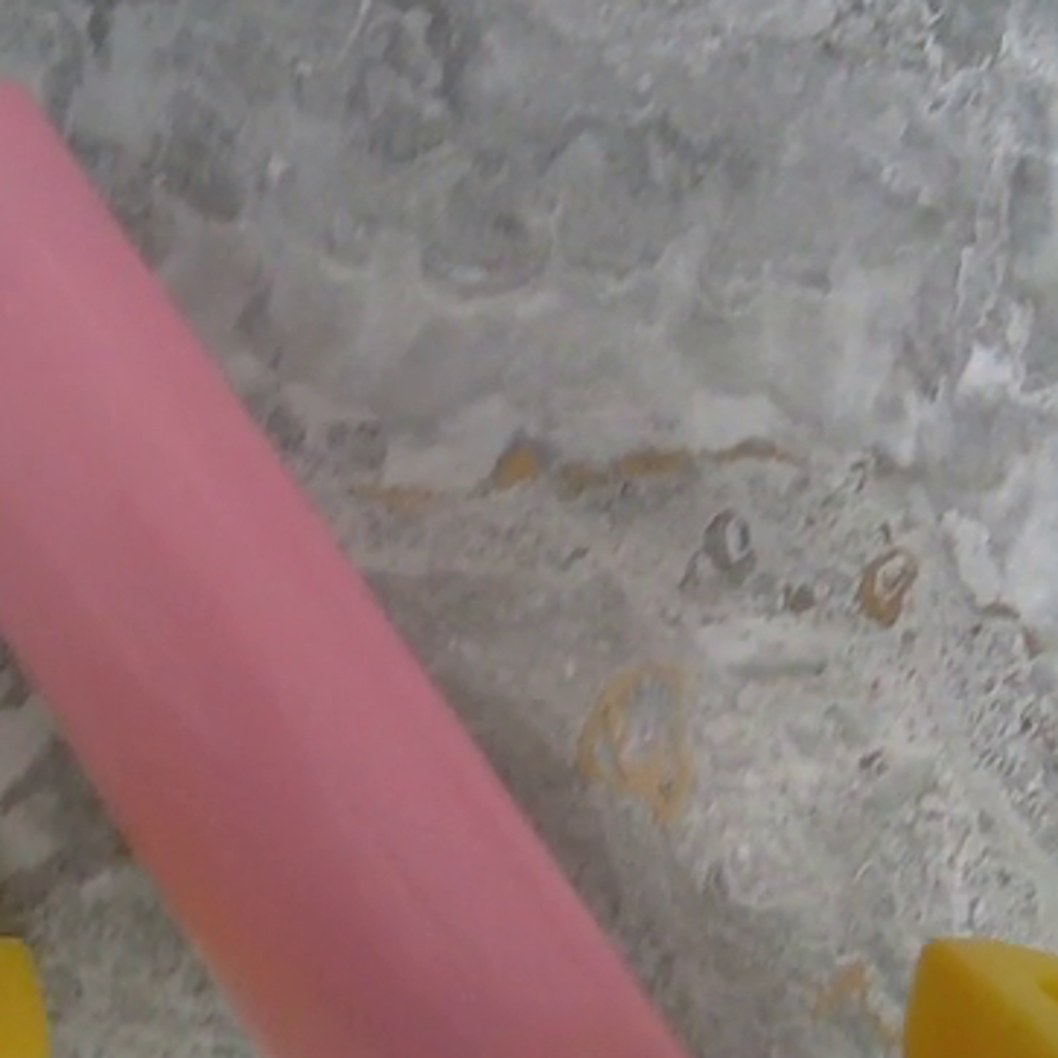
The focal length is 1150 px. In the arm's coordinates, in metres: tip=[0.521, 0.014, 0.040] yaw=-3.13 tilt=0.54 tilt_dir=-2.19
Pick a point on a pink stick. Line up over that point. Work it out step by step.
Pink stick: pixel (240, 721)
Where the gripper would land: (473, 1003)
Offset right in the picture ~ -0.020 m
Offset up in the picture ~ 0.025 m
Picture right, in the arm's axes = (cos(yaw), sin(yaw)) = (cos(-3.13), sin(-3.13)) = (-1.000, -0.012)
Picture up, in the arm's axes = (-sin(yaw), cos(yaw)) = (0.012, -1.000)
Move = offset right * picture right + offset up * picture up = -0.020 * (-1.000, -0.012) + 0.025 * (0.012, -1.000) = (0.020, -0.025) m
New position = tip + move = (0.521, 0.014) + (0.020, -0.025) = (0.541, -0.011) m
Distance to move = sqrt(0.020**2 + (-0.025)**2) = 0.032 m
Lined up before moving (within 0.02 m)? 0.032 >= 0.02, so no
